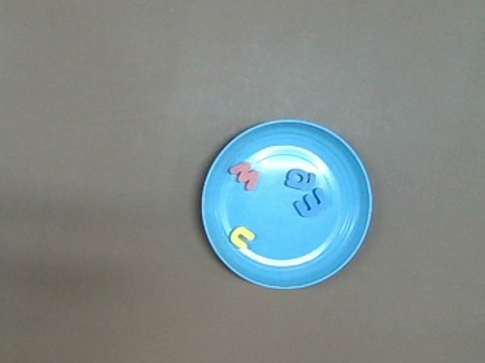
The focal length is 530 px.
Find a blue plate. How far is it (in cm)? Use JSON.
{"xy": [287, 191], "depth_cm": 63.0}
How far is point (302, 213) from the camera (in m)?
0.633
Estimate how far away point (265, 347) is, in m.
0.656
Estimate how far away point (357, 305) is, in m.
0.650
